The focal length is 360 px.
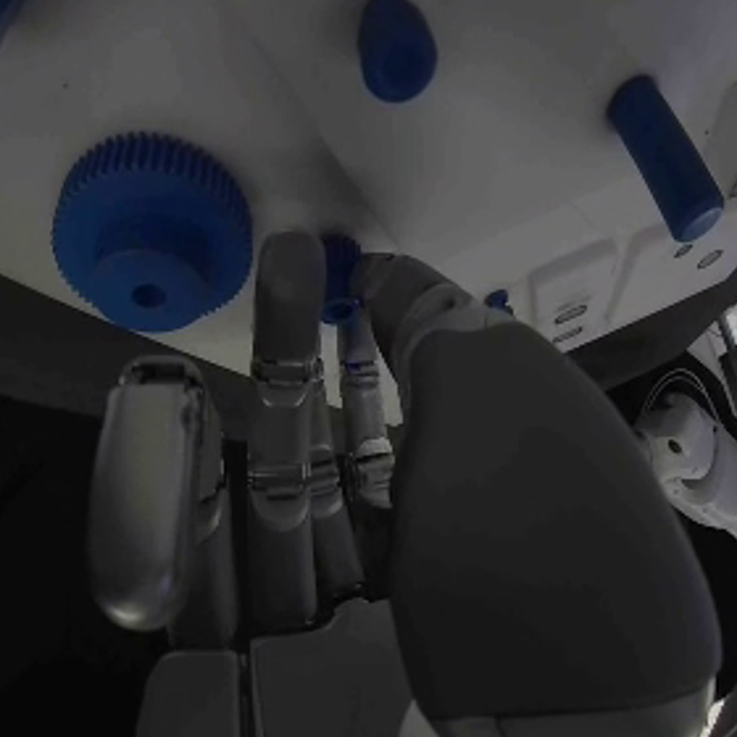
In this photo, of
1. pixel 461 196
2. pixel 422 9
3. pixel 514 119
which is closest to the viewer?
pixel 422 9

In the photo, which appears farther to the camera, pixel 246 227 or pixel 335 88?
pixel 246 227

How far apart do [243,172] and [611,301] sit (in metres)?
0.248

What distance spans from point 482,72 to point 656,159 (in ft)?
0.158

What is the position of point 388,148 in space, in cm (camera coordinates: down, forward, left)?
(-4.4, 8.2, -0.4)

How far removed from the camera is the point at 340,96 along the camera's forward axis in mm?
69

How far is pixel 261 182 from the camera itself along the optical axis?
0.327 feet

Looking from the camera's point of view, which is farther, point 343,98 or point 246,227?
point 246,227

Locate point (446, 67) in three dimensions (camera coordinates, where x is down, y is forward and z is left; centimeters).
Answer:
(-5.3, 6.6, -1.5)

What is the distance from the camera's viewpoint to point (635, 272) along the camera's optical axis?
6.83 inches

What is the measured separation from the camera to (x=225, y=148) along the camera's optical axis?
0.284 ft

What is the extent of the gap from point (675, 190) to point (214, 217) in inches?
4.71

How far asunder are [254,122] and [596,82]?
0.295ft

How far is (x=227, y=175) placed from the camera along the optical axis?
0.093m

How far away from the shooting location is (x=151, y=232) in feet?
0.266

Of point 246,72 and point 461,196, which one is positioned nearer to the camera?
point 246,72

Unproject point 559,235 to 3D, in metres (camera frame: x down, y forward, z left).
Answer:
(-0.053, 0.149, -0.090)

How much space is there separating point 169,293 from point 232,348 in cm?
7.7

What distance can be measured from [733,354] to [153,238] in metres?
1.988

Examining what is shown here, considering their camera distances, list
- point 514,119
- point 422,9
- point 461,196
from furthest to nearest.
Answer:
point 461,196, point 514,119, point 422,9

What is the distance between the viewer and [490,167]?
0.301ft

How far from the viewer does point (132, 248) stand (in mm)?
80

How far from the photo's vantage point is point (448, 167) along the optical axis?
0.091 m
